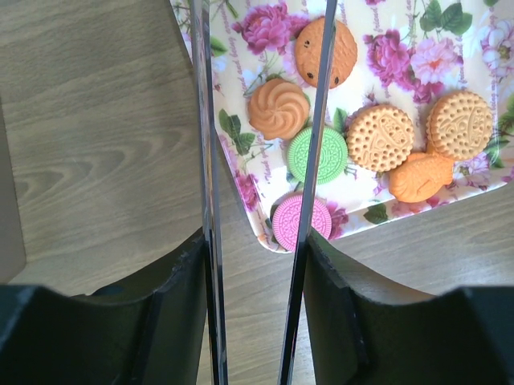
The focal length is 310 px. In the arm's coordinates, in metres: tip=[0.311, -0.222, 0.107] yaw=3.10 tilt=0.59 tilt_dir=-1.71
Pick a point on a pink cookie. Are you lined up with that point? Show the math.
Pink cookie: at (286, 216)
Going straight down, the gripper lands at: (249, 184)
Error right in the image: about 0.027 m
Error up in the image: about -0.025 m
Image right, in the arm's axes = (cos(yaw), sin(yaw)) = (cos(3.10), sin(3.10)) = (-0.999, 0.042)
Image up, in the arm's axes = (-sin(yaw), cos(yaw)) = (-0.042, -0.999)
Move = error right * image right + error up * image up = 0.027 * (-0.999, 0.042) + (-0.025) * (-0.042, -0.999) = (-0.026, 0.026) m
Goal = tip + move = (0.311, -0.222) + (-0.026, 0.026) = (0.285, -0.196) m
Distance to move = sqrt((-0.026)^2 + 0.026^2) = 0.037 m
Lined up (within 0.02 m)? 0.037 >= 0.02, so no
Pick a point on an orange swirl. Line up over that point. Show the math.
Orange swirl: at (279, 107)
Going straight down, the gripper lands at: (249, 184)
Error right in the image: about 0.021 m
Error up in the image: about 0.055 m
Image right, in the arm's axes = (cos(yaw), sin(yaw)) = (cos(3.10), sin(3.10)) = (-0.999, 0.042)
Image up, in the arm's axes = (-sin(yaw), cos(yaw)) = (-0.042, -0.999)
Move = error right * image right + error up * image up = 0.021 * (-0.999, 0.042) + 0.055 * (-0.042, -0.999) = (-0.023, -0.054) m
Goal = tip + move = (0.311, -0.222) + (-0.023, -0.054) = (0.288, -0.276) m
Distance to move = sqrt((-0.023)^2 + (-0.054)^2) = 0.059 m
Lined up before moving (within 0.02 m)? 0.059 >= 0.02, so no
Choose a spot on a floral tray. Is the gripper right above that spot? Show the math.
Floral tray: at (426, 48)
Going straight down, the gripper lands at: (249, 184)
Error right in the image: about 0.122 m
Error up in the image: about 0.094 m
Image right, in the arm's axes = (cos(yaw), sin(yaw)) = (cos(3.10), sin(3.10)) = (-0.999, 0.042)
Image up, in the arm's axes = (-sin(yaw), cos(yaw)) = (-0.042, -0.999)
Move = error right * image right + error up * image up = 0.122 * (-0.999, 0.042) + 0.094 * (-0.042, -0.999) = (-0.126, -0.089) m
Goal = tip + move = (0.311, -0.222) + (-0.126, -0.089) = (0.185, -0.311) m
Distance to move = sqrt((-0.126)^2 + (-0.089)^2) = 0.154 m
Lined up (within 0.02 m)? 0.154 >= 0.02, so no
